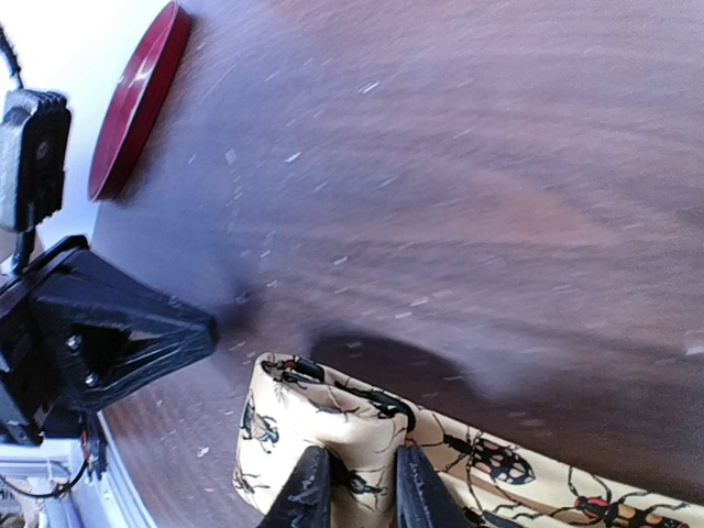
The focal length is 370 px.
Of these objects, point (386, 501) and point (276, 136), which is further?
point (276, 136)

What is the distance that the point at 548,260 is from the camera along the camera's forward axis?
8.8 cm

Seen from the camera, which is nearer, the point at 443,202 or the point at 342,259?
the point at 443,202

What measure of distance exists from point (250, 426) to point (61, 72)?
65.5 centimetres

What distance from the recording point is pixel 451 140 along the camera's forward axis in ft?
0.37

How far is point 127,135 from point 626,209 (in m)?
0.41

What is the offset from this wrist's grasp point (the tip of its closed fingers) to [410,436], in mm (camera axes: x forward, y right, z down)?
(5, 14, -5)

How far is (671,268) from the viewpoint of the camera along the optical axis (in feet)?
0.22

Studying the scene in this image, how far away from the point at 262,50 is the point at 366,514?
0.25 meters

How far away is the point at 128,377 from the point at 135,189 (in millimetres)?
267

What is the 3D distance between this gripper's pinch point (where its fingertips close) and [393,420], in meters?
0.02

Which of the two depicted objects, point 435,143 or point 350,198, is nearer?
point 435,143

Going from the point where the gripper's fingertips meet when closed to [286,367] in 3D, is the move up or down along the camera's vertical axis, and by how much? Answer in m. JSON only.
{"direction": "up", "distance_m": 0.021}

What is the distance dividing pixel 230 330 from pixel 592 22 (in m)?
0.20

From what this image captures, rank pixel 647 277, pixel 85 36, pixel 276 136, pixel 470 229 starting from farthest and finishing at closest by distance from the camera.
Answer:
pixel 85 36 > pixel 276 136 > pixel 470 229 > pixel 647 277

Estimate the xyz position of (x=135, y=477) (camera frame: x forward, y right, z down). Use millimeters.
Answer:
(250, -194, 189)

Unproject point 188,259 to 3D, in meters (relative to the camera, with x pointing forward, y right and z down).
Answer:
(0.217, -0.105, -0.002)

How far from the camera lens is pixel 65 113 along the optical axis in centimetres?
10.9

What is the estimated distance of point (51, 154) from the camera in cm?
11.1

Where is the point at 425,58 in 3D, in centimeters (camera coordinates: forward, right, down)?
(12.4, 2.5, -7.6)

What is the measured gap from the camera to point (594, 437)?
0.07 metres

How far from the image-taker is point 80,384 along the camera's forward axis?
128mm

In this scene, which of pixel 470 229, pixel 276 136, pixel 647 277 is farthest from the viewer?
pixel 276 136

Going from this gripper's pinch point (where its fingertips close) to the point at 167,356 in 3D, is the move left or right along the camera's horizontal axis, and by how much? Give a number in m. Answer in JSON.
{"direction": "left", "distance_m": 0.082}

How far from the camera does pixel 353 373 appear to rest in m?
0.12

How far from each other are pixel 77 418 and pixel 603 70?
55.3 cm

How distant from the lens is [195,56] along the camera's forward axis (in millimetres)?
304
